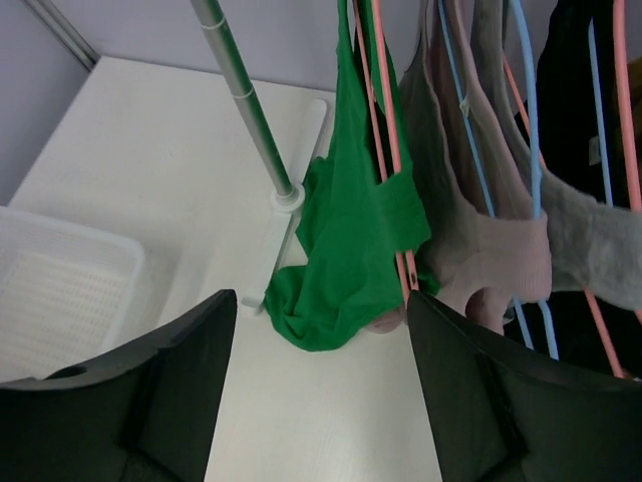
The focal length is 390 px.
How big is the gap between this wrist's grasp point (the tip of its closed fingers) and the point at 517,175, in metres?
0.14

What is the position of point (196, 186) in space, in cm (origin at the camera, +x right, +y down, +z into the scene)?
(-21.7, -9.9, 66.0)

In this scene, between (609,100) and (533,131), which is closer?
(533,131)

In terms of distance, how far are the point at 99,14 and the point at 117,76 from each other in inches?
4.44

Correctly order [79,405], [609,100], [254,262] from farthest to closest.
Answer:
[254,262]
[609,100]
[79,405]

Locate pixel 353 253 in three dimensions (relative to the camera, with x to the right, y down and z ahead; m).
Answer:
(0.038, 0.011, 0.528)

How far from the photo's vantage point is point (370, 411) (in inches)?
19.75

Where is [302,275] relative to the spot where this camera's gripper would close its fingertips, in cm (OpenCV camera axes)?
(-3.1, 2.4, 41.5)

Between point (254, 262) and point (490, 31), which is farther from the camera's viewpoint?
point (254, 262)

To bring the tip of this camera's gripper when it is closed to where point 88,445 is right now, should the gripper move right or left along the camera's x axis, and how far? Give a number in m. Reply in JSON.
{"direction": "left", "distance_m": 0.034}

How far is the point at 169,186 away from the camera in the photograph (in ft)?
2.19

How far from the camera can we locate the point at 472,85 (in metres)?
0.26

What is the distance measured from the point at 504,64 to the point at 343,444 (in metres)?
0.45

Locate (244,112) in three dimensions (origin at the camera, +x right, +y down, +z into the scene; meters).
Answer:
(-0.083, -0.137, 0.405)

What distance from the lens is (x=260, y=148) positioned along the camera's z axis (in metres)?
0.47

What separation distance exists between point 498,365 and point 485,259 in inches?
7.50

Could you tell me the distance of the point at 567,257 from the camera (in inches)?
9.46

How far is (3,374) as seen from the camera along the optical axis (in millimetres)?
584

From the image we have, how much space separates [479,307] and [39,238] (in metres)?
0.64

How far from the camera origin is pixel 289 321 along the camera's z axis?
52.6cm

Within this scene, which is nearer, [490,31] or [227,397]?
[490,31]

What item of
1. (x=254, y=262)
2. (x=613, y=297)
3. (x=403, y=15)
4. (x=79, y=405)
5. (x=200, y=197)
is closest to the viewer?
(x=79, y=405)

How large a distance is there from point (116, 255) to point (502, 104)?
0.52 m

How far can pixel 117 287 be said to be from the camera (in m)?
0.61

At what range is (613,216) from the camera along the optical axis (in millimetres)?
198

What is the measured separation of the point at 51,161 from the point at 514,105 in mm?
784

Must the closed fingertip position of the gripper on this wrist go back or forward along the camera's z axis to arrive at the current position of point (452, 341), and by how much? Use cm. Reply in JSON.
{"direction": "back", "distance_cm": 5.2}
